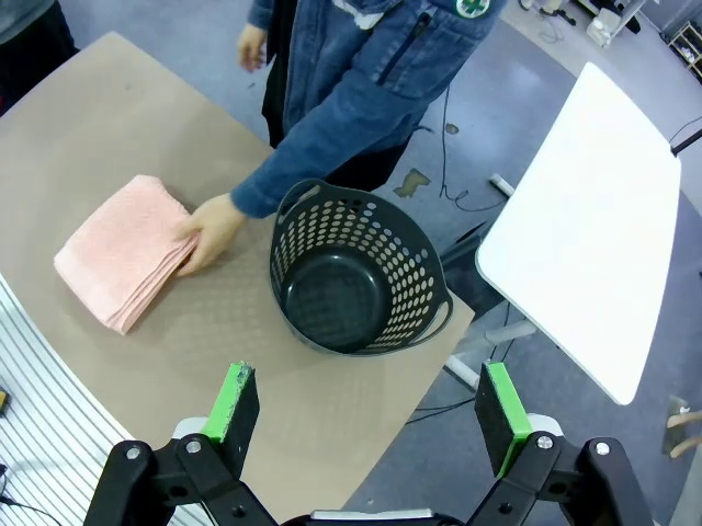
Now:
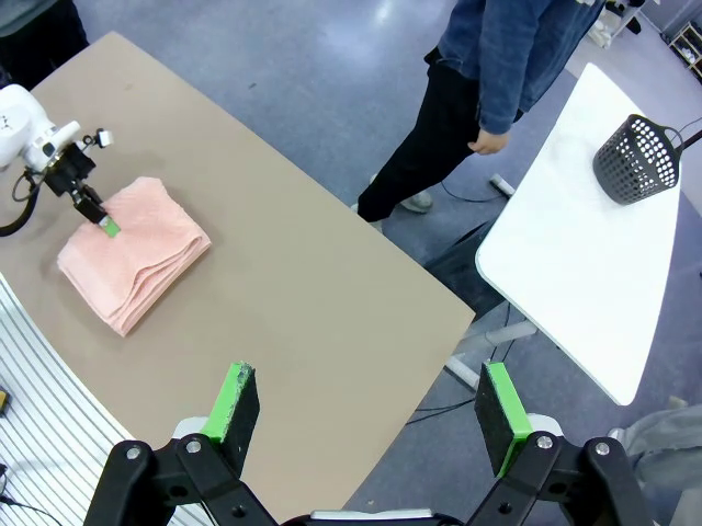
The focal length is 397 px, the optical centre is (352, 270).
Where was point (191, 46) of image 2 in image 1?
[190, 46]
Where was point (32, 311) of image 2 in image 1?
[31, 312]
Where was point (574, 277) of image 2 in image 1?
[573, 277]
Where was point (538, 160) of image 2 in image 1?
[537, 160]
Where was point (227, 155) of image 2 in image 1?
[226, 155]
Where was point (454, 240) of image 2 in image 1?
[453, 240]
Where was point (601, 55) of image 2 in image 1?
[600, 54]
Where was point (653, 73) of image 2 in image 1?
[652, 73]
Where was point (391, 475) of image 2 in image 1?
[390, 474]
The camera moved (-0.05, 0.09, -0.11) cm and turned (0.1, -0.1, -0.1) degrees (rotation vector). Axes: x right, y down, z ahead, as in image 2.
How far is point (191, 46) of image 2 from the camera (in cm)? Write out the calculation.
Same point in image 1: (190, 46)
Lens distortion: too large to triangulate
Depth by eye ≈ 188.2 cm
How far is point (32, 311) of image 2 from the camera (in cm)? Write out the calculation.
Same point in image 1: (31, 312)
Lens distortion: too large to triangulate
Depth by eye ≈ 58.5 cm
